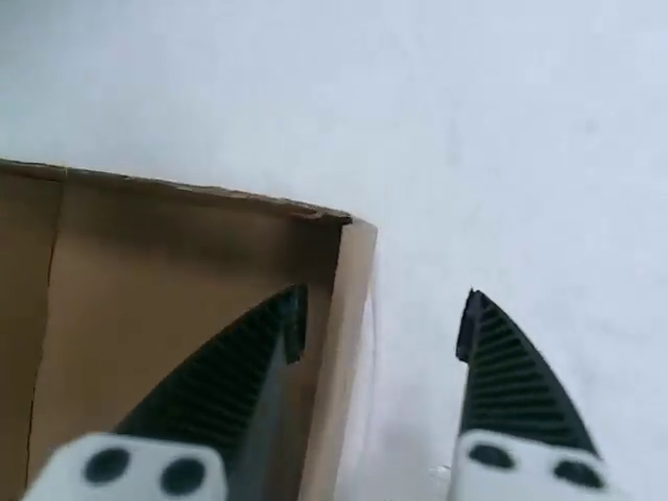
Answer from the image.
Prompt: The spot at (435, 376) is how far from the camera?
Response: Around 19.2 centimetres.

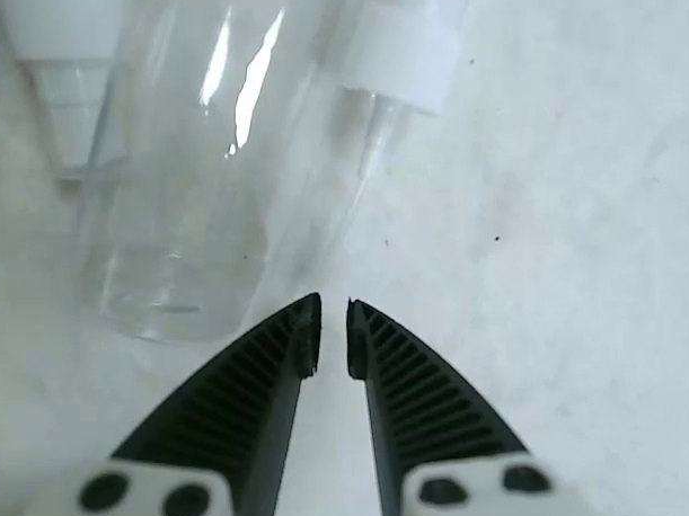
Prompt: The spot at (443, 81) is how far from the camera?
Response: Around 13.1 centimetres.

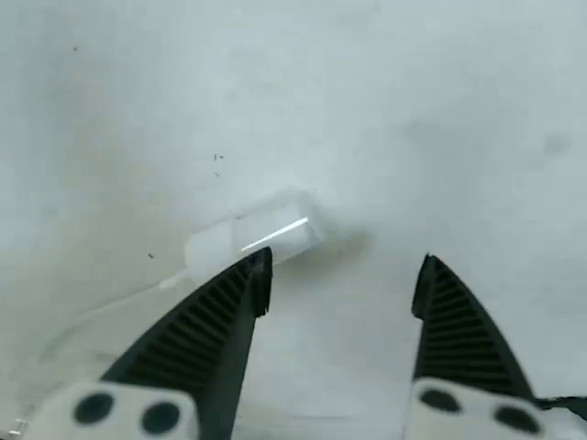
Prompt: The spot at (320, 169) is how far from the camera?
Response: Around 15.2 centimetres.

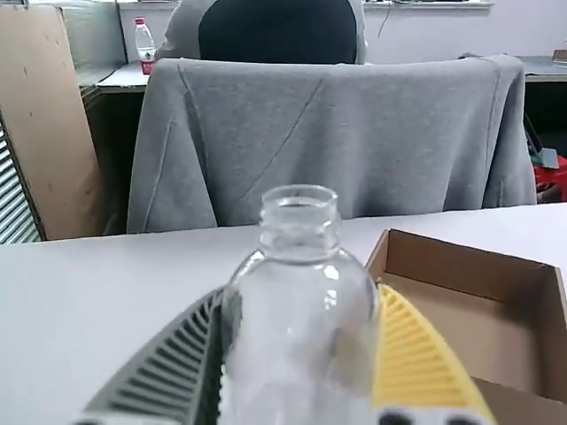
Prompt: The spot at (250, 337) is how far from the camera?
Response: Around 10.1 centimetres.

